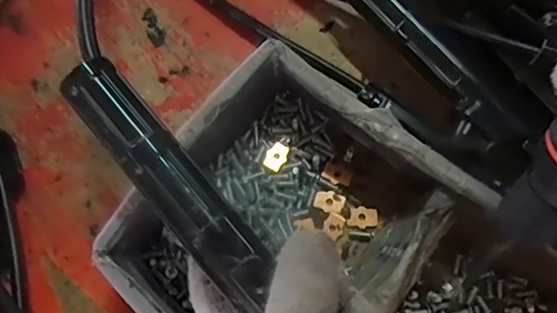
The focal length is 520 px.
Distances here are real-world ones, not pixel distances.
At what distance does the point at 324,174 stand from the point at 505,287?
0.431ft

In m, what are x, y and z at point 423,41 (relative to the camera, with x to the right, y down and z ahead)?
(0.094, -0.074, 0.339)

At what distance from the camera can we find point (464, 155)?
0.311 meters

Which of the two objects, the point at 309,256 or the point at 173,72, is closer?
the point at 309,256

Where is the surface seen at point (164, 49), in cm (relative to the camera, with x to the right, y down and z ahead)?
(-8.5, -8.0, 39.2)

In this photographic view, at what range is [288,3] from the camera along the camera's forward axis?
1.317 feet

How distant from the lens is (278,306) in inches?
8.57

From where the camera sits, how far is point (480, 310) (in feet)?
1.042

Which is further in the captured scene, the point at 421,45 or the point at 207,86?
the point at 207,86

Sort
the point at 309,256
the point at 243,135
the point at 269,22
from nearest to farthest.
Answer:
the point at 309,256 < the point at 243,135 < the point at 269,22

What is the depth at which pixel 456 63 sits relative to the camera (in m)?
0.331

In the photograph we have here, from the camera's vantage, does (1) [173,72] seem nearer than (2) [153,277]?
No

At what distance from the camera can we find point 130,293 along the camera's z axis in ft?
0.895

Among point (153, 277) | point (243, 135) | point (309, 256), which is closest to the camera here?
point (309, 256)

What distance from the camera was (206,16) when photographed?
399 millimetres

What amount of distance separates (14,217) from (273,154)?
0.585 feet

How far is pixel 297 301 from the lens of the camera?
0.703 feet

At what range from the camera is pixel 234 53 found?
0.388 metres

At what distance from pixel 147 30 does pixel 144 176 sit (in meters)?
0.187

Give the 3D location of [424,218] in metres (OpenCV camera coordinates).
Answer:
(0.084, 0.036, 0.300)

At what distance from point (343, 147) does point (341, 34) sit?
3.67 inches

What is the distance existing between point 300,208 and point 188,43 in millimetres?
154

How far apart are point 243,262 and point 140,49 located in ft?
0.715
